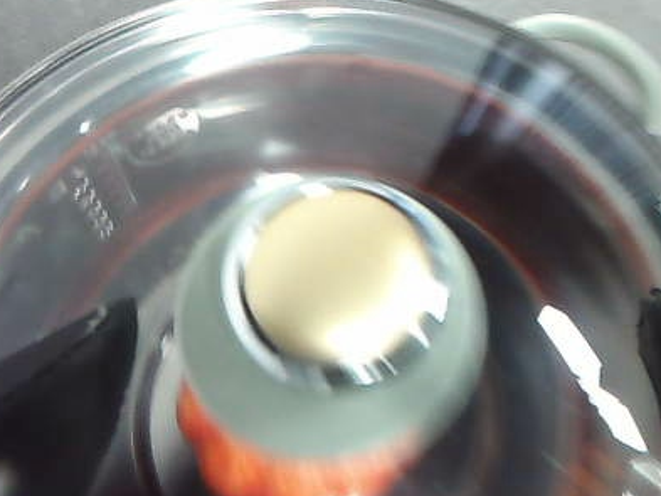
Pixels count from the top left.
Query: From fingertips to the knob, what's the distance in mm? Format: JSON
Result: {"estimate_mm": 29}
